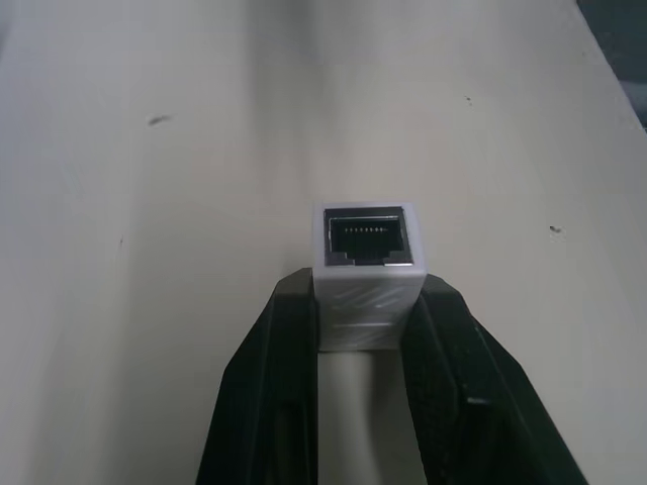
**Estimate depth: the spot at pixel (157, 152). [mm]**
121 millimeters

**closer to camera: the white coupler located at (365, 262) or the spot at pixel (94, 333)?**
the white coupler located at (365, 262)

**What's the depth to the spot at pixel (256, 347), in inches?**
2.7 inches

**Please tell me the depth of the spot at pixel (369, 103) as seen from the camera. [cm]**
13.2 centimeters

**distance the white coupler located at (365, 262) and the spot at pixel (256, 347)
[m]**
0.025 meters

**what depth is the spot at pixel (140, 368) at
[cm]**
9.1 centimeters

